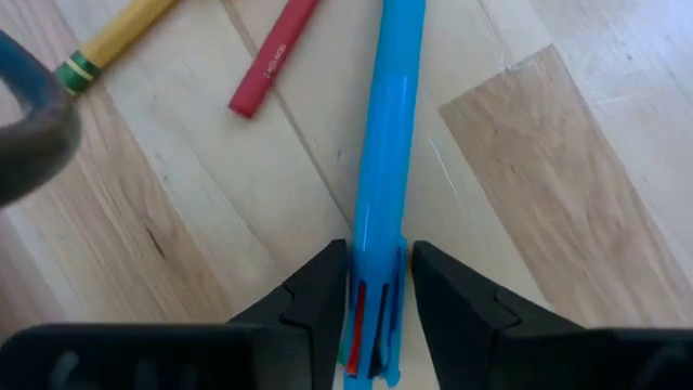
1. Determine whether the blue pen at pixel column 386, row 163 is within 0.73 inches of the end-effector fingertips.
No
